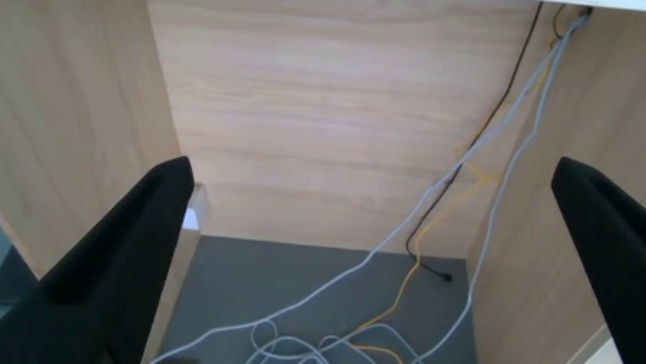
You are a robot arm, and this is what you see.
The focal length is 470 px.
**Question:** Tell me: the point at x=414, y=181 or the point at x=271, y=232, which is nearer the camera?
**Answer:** point at x=414, y=181

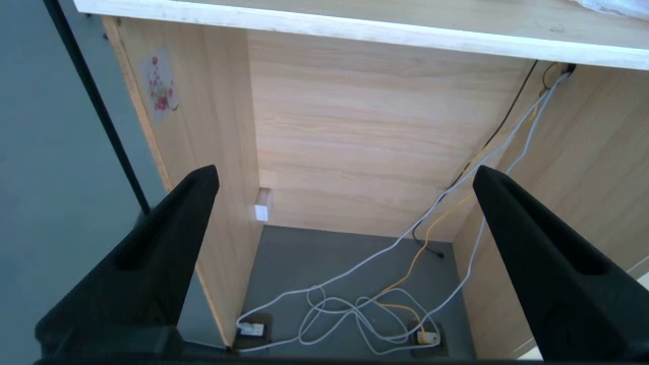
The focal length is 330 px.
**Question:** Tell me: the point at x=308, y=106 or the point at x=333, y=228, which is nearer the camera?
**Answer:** point at x=308, y=106

